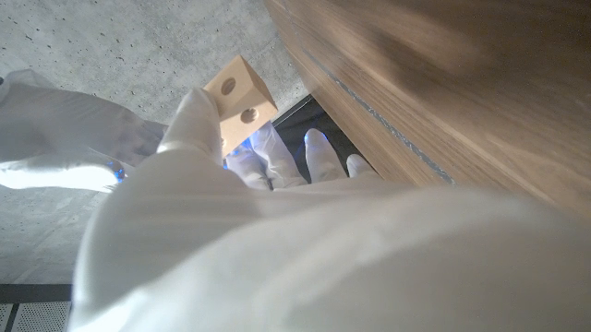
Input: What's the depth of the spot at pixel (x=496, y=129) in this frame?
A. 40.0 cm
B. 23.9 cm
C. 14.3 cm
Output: C
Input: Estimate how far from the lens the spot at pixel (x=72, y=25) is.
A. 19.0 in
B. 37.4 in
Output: A
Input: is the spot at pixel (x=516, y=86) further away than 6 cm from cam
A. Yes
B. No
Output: A
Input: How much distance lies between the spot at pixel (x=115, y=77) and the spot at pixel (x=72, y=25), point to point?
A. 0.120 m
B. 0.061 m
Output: A
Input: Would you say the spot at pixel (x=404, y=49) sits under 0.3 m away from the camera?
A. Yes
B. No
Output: A
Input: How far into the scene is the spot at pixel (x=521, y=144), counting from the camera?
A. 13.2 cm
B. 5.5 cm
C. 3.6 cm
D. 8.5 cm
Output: A
